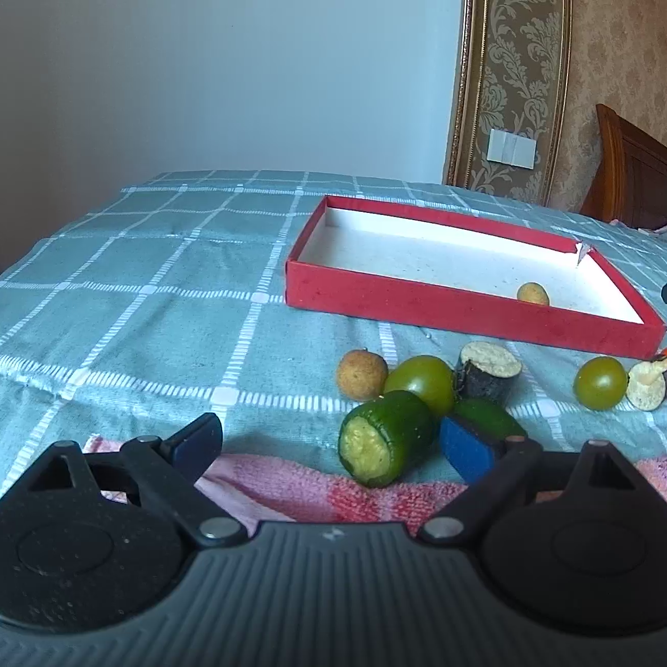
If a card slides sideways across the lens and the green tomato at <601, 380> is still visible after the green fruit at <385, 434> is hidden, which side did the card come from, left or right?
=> left
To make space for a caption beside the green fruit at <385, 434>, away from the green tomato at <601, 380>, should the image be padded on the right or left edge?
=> left
